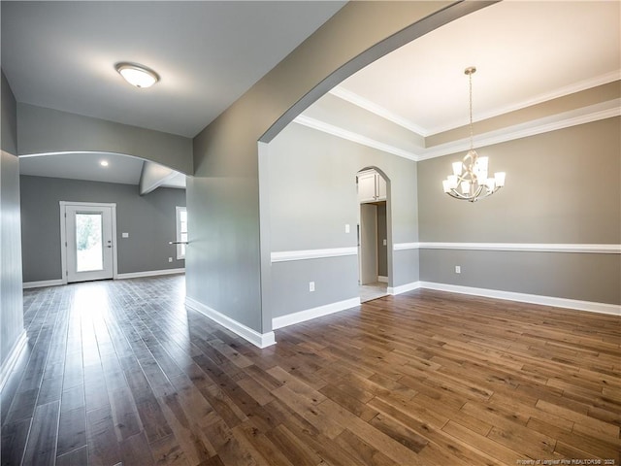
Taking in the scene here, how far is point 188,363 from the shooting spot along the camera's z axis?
2375mm

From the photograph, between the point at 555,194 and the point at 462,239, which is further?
the point at 462,239

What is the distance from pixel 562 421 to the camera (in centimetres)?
156

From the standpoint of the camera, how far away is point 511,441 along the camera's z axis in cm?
142

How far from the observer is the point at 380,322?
10.9 ft

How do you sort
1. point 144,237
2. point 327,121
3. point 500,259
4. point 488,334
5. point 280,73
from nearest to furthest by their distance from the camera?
point 280,73
point 488,334
point 327,121
point 500,259
point 144,237

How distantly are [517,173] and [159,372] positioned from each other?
5.35 metres

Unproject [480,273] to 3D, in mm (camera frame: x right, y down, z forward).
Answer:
(2932, 693, 4516)

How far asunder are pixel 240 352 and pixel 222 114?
2.73m

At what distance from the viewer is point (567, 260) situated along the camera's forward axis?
3701 millimetres

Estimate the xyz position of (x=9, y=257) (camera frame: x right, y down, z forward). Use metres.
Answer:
(-2.72, 0.22, 2.37)

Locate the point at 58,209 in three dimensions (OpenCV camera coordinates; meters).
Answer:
(-6.38, -0.60, 6.64)

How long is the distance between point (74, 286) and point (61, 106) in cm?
529

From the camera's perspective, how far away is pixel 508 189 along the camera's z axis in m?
4.19

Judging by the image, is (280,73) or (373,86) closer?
(280,73)

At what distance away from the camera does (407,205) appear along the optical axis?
5121 millimetres

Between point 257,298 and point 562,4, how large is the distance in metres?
3.59

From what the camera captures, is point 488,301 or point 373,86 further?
point 488,301

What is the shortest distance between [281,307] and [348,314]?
102cm

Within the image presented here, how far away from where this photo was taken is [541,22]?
222cm

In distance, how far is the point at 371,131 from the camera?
13.0 ft

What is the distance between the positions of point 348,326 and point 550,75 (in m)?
3.75

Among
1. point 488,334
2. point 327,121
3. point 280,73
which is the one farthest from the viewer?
point 327,121
